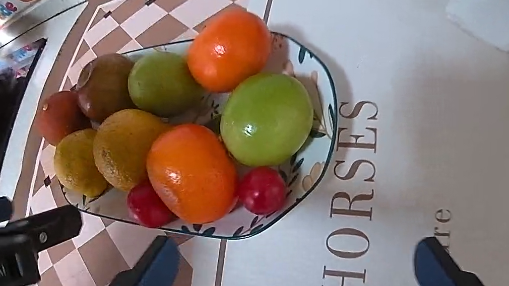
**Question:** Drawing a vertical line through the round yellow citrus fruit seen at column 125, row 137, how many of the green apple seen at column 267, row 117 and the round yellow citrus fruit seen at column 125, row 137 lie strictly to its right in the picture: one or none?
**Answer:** One.

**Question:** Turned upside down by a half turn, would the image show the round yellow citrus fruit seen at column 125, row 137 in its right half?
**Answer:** Yes.

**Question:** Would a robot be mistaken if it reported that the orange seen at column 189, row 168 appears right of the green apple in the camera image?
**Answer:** Yes.

